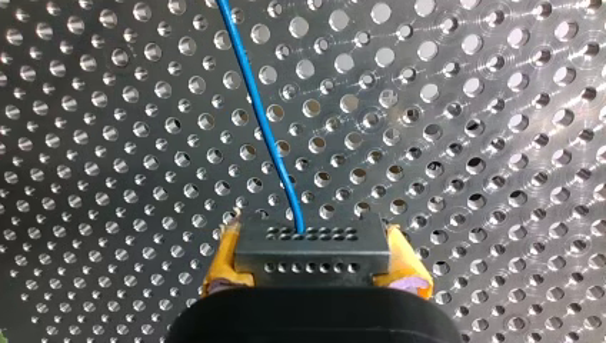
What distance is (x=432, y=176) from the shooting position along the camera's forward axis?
0.229 metres

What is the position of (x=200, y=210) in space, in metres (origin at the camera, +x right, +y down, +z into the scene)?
(-0.063, 0.017, 0.261)

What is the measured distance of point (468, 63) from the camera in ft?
0.673

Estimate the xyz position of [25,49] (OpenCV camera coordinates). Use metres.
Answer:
(-0.157, -0.075, 0.242)

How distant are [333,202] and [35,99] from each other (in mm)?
184

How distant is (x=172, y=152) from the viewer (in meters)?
0.250

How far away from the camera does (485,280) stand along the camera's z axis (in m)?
0.246

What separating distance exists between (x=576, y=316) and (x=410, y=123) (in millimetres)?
147

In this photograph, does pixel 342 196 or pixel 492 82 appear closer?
pixel 492 82

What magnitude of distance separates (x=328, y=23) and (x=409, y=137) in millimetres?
70

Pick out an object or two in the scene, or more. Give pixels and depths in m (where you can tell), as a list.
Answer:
- blue cable (260, 122)
- dark connector (312, 247): 0.114 m
- perforated table (465, 107): 0.213 m

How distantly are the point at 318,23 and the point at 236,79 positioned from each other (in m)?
0.052

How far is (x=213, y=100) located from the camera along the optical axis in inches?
9.22

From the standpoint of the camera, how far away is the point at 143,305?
0.301 metres

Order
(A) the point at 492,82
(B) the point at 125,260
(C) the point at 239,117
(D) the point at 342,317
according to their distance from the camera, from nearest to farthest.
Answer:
(D) the point at 342,317 < (A) the point at 492,82 < (C) the point at 239,117 < (B) the point at 125,260

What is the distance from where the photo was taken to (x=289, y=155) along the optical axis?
0.238 metres

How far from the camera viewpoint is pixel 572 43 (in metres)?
0.195

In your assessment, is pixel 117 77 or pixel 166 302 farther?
pixel 166 302
